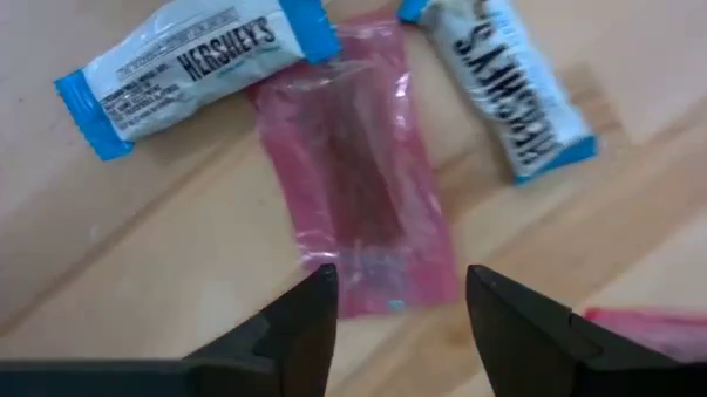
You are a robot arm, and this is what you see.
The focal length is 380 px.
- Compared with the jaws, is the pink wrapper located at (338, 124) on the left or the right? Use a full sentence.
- Horizontally, the pink wrapper located at (338, 124) is offset from the gripper to the left.
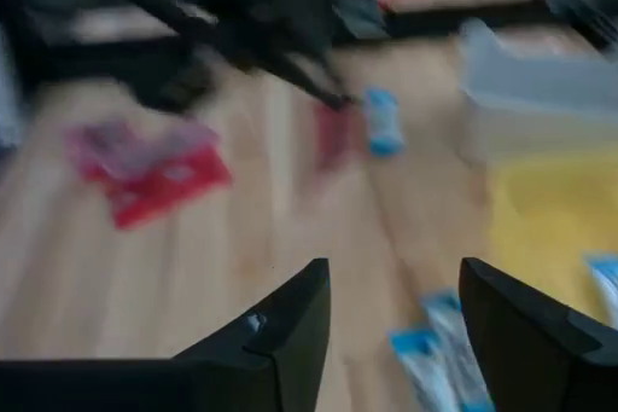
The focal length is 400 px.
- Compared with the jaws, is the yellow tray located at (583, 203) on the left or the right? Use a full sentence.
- Horizontally, the yellow tray located at (583, 203) is offset from the gripper to the right.
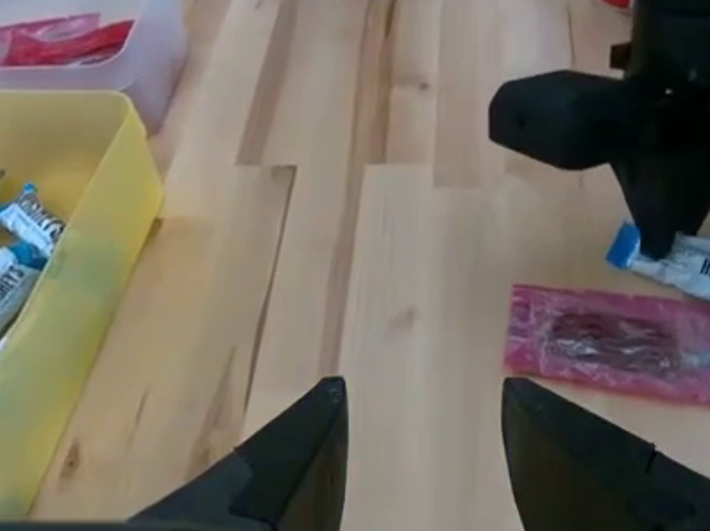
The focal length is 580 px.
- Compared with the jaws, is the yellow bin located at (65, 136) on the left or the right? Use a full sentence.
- Horizontally, the yellow bin located at (65, 136) is offset from the gripper to the left.
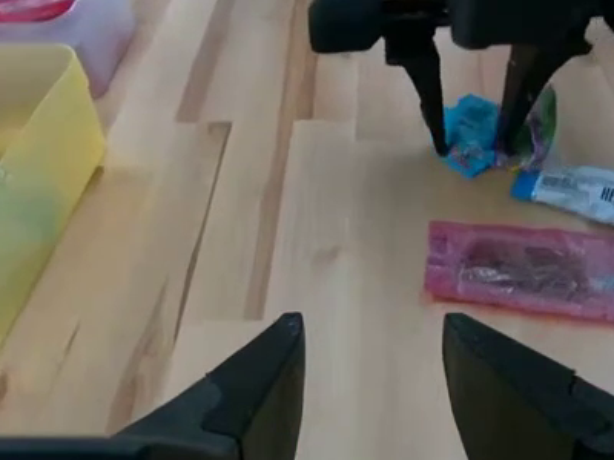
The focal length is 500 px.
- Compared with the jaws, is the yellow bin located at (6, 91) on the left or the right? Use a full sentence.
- Horizontally, the yellow bin located at (6, 91) is offset from the gripper to the left.
